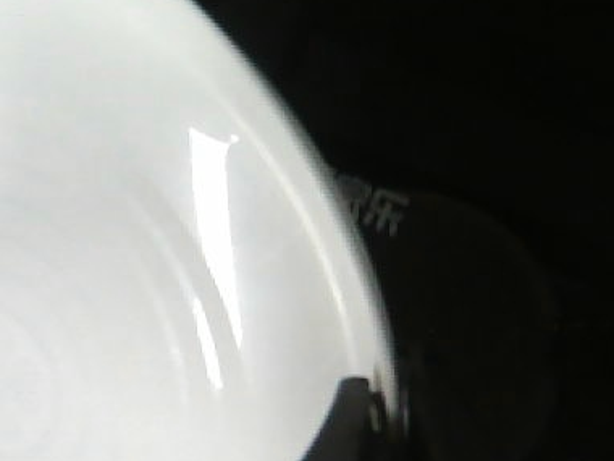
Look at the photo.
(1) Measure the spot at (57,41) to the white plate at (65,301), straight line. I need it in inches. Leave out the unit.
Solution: 1.7
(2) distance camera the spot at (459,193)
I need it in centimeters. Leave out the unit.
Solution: 27.9
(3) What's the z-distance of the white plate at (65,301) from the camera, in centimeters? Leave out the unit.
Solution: 14.2
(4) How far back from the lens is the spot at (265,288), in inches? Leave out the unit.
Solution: 5.0
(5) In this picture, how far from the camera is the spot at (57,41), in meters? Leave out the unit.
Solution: 0.134
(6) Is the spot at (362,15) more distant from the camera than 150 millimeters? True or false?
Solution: True
